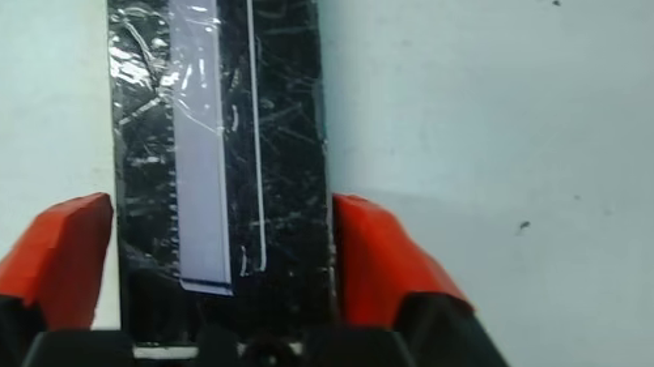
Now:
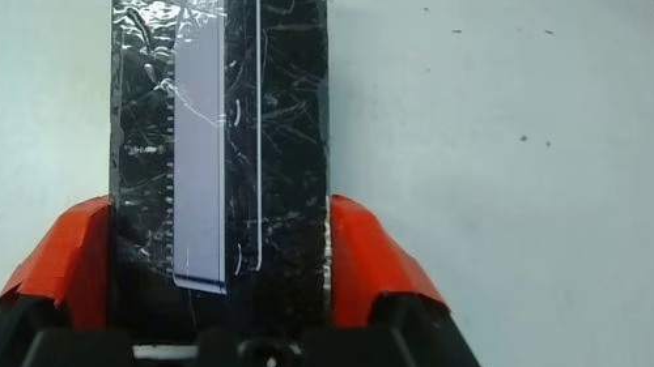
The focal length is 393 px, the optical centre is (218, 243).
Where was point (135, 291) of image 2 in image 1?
moved
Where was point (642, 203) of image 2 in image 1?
out of view
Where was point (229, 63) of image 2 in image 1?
moved
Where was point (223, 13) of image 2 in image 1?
moved
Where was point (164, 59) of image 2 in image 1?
moved
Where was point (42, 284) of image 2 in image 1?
on the gripper
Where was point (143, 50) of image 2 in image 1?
moved
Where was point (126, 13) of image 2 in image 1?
moved
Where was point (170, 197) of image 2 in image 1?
moved
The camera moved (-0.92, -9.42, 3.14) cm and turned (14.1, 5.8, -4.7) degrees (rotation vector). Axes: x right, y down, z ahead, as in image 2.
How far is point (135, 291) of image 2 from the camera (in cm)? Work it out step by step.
In image 1: it moved, so can't triangulate
Depth by eye ≈ 10.8 cm
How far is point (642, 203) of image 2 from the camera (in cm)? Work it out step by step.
In image 1: out of view, so can't triangulate
Depth by eye ≈ 12.9 cm
